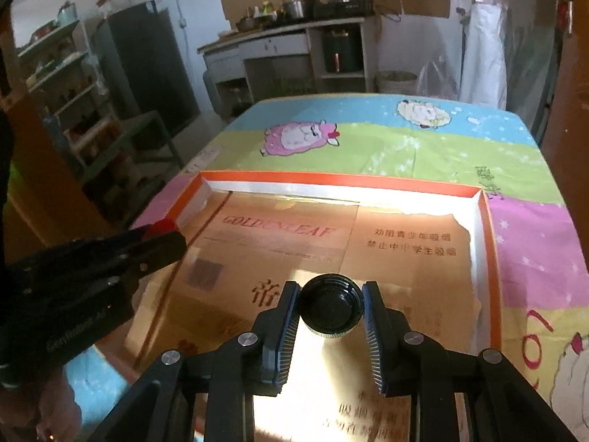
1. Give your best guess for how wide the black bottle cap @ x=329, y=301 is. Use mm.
29 millimeters
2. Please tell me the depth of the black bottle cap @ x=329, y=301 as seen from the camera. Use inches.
4.4 inches
